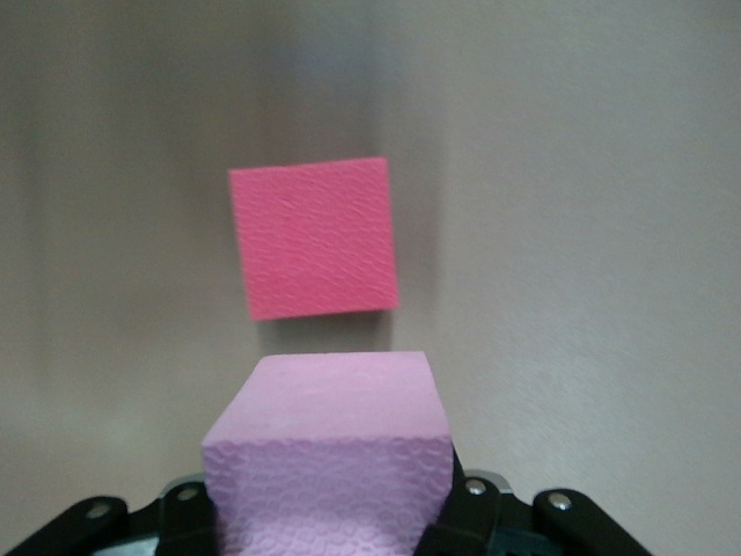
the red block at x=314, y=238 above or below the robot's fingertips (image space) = above
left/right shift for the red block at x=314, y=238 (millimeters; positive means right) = -12
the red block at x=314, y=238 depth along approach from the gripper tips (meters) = 0.02
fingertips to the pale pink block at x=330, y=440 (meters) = 0.06
